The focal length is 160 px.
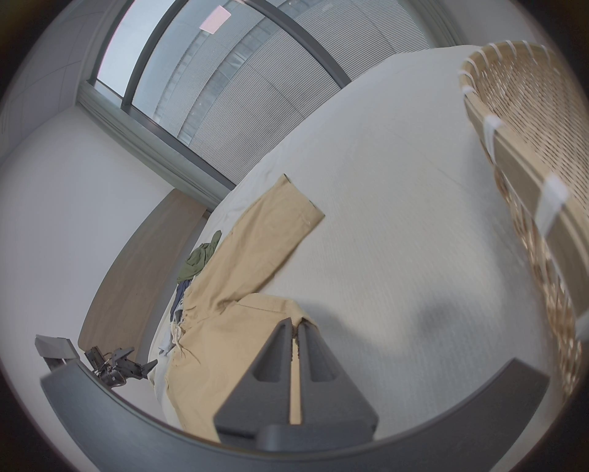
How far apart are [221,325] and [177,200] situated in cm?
153.7

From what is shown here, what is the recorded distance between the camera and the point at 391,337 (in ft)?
0.25

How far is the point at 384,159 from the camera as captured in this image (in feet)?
0.52

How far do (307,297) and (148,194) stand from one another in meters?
1.73

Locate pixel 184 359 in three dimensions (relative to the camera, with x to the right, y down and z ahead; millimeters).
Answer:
(-207, 230, 217)

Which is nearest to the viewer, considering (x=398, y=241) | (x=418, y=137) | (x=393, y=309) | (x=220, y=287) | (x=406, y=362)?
(x=406, y=362)

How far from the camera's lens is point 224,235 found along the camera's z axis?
0.55 metres

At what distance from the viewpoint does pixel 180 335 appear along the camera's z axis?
295mm

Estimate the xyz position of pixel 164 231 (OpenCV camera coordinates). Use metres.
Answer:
(-1.044, -0.047, 1.067)

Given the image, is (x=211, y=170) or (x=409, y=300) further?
(x=211, y=170)

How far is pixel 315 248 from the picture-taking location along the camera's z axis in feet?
0.56

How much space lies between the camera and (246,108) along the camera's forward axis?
108.3 cm

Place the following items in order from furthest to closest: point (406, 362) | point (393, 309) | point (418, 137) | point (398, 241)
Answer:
point (418, 137) → point (398, 241) → point (393, 309) → point (406, 362)

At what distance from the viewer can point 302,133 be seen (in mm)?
582

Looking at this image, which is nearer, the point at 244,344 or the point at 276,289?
the point at 244,344

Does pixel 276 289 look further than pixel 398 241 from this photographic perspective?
Yes

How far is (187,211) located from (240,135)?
0.85 m

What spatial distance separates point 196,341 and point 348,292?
280mm

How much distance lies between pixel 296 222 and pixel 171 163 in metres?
1.63

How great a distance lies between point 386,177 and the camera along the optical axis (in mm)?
146

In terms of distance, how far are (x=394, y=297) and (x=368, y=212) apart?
0.269ft

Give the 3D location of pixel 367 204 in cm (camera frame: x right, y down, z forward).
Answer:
(7.3, -3.2, 14.7)

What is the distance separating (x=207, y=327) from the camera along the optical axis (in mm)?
206
